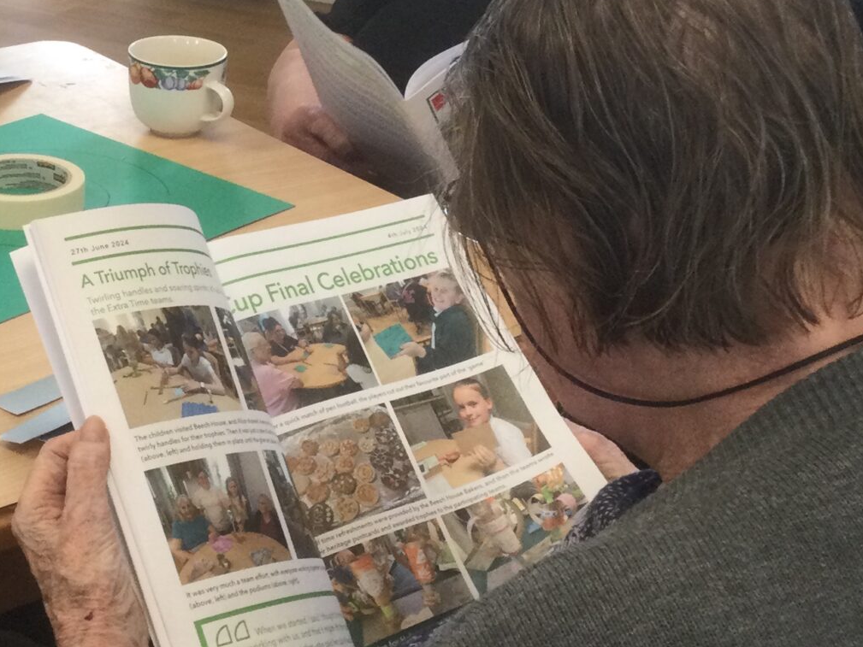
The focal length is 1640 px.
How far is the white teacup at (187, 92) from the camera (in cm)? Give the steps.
Edges: (129, 94), (232, 94)
Actual size ≈ 9.7 cm
Apparent size = 232 - 129 = 103 px
Distance = focal length × actual size / apparent size = 1640 × 9.7 / 103 = 154.4 cm
